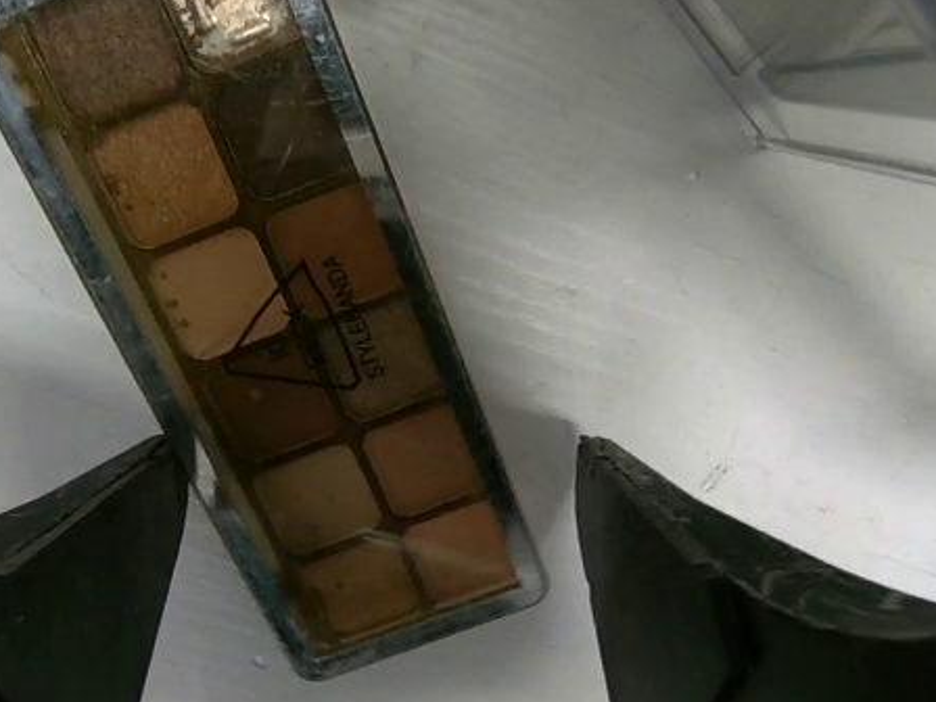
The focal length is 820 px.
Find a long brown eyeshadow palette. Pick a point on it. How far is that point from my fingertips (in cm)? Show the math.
Where the fingertips would meet: pixel (376, 455), depth ≈ 14.9 cm
Long brown eyeshadow palette: pixel (255, 270), depth ≈ 12.9 cm
Ahead = object depth − fingertip depth = 12.9 − 14.9 = -2.0 cm
Right of the fingertips ≈ -1.8 cm
Down from the fingertips ≈ -3.1 cm
Straight-line distance = √(ahead² + right² + down²) = √((-2.0)² + (-1.8)² + (-3.1)²) = 4.1 cm
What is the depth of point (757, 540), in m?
0.095
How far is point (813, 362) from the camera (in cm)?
15.5
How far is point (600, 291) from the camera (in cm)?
14.7
